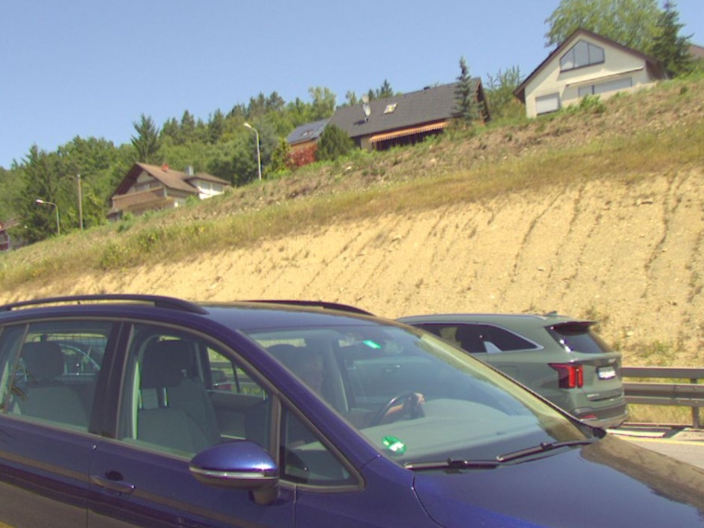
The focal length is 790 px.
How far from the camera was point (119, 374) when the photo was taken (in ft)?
10.1

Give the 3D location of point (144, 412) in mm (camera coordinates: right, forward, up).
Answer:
(-1390, 5152, -969)

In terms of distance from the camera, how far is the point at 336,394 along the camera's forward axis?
4.00 metres

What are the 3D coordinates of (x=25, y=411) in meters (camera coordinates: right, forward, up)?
(-2.06, 4.78, -0.90)

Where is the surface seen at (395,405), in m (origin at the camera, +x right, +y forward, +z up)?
(0.22, 3.98, -0.70)

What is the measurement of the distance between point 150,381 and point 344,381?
1126mm

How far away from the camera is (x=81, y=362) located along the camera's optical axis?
3.17 m

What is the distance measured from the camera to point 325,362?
13.5 feet

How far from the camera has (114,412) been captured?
519 cm

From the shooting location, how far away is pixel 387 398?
4.00m

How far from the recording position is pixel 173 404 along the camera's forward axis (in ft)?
14.0

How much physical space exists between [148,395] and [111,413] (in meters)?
0.92

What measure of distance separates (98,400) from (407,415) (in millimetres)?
2366

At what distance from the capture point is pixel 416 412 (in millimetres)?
3912

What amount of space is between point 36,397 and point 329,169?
145 feet

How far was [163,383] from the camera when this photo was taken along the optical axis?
14.6ft
